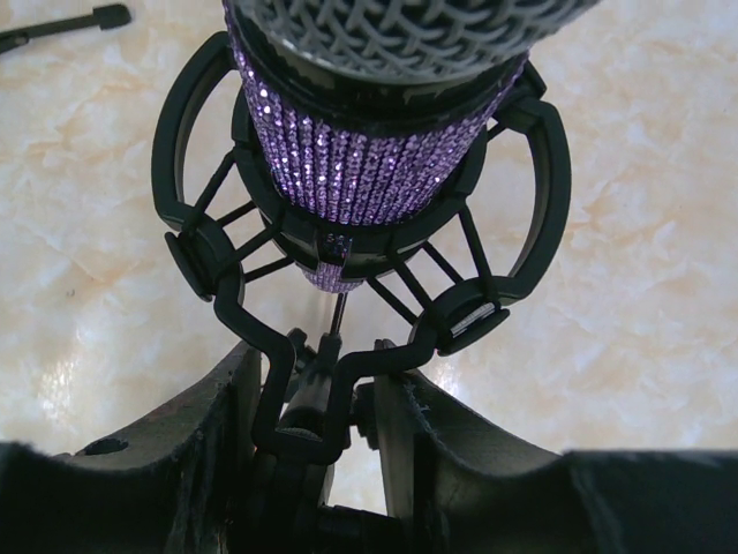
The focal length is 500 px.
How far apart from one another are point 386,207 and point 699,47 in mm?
351

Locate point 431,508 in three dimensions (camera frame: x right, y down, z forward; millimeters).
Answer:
(9, 32, 69)

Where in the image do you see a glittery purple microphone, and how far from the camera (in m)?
[363, 162], 0.088 m

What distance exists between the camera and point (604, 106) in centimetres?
34.0

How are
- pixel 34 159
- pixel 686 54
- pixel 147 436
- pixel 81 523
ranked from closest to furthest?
pixel 81 523 < pixel 147 436 < pixel 34 159 < pixel 686 54

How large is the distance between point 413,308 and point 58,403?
0.772ft

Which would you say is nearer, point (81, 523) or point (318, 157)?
point (81, 523)

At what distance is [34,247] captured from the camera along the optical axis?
309mm

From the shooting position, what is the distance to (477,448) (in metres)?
0.07

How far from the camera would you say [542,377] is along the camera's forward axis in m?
0.33

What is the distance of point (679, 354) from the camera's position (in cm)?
33.5

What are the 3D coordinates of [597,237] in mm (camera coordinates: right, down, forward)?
(148, -26, 335)

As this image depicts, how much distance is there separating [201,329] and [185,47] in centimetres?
18.7

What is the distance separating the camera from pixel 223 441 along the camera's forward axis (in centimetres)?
8.2

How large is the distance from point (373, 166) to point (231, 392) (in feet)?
0.17

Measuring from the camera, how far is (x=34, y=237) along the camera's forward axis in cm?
31.0

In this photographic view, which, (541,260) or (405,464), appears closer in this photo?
(405,464)

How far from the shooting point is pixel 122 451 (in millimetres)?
67
